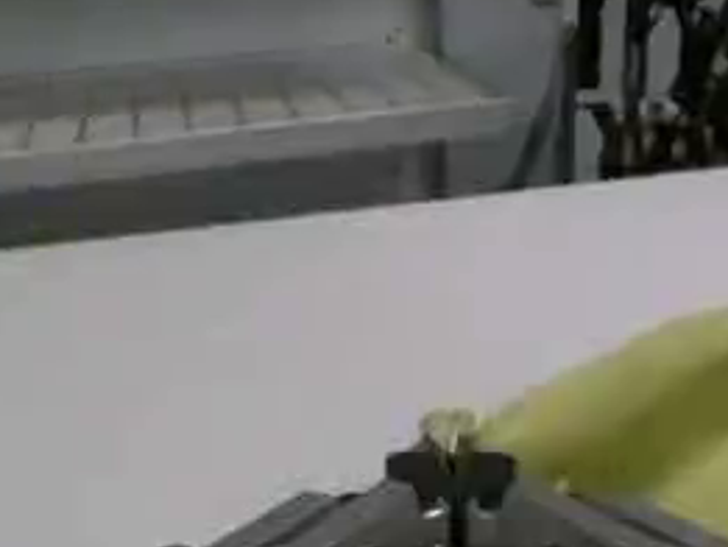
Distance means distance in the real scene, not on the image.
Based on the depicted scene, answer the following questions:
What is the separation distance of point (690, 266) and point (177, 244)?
0.281m

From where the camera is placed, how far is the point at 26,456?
343mm

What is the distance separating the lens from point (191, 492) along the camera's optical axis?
1.045 feet

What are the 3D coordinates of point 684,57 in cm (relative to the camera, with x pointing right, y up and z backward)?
(39.3, 26.4, -110.3)

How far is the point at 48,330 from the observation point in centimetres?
43.6

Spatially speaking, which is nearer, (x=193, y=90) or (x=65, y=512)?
(x=65, y=512)

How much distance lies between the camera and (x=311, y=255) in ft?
1.659

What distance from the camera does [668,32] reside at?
3.766ft

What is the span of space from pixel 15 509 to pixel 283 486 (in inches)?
3.53

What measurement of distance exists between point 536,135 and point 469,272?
0.571 metres

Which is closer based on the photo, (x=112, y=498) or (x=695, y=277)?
(x=112, y=498)

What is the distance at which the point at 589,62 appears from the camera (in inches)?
50.20

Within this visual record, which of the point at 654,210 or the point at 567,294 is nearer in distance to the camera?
the point at 567,294

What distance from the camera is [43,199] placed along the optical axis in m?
1.294

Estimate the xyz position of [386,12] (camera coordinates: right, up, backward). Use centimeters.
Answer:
(3.4, 38.6, -134.8)

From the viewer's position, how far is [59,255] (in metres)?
0.525

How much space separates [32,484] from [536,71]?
780 mm

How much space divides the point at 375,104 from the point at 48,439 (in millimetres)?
772

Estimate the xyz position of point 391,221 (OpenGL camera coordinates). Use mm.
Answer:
(17, 31, -546)

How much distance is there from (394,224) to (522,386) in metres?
0.192

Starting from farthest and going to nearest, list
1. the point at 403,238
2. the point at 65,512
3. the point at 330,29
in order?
the point at 330,29 → the point at 403,238 → the point at 65,512

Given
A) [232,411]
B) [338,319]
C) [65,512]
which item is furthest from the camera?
[338,319]

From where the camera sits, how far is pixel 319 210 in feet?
4.619
